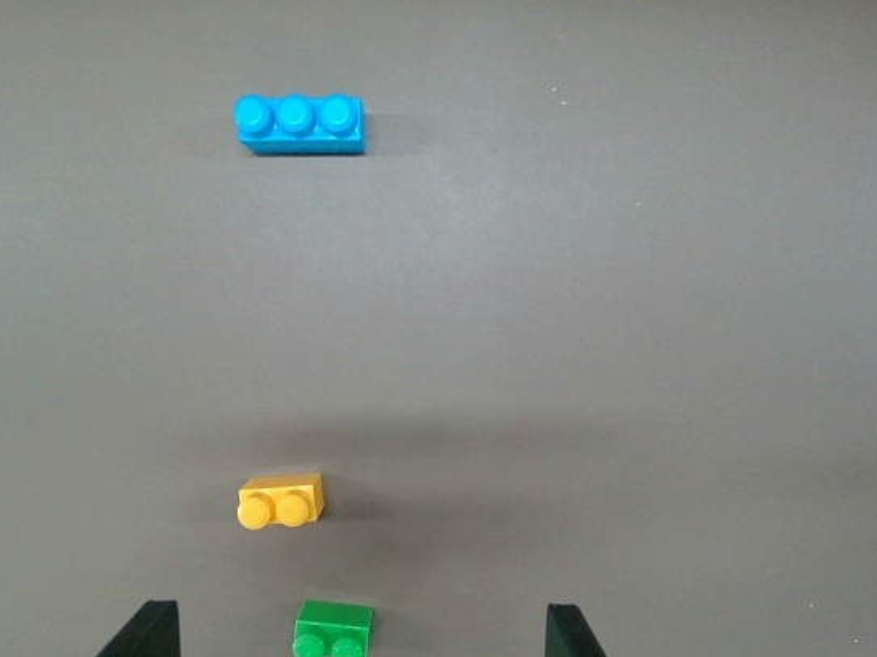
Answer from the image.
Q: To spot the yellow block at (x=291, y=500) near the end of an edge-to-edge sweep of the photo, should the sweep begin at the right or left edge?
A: right
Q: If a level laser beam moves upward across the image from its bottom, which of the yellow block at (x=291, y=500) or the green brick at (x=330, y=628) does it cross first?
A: the green brick
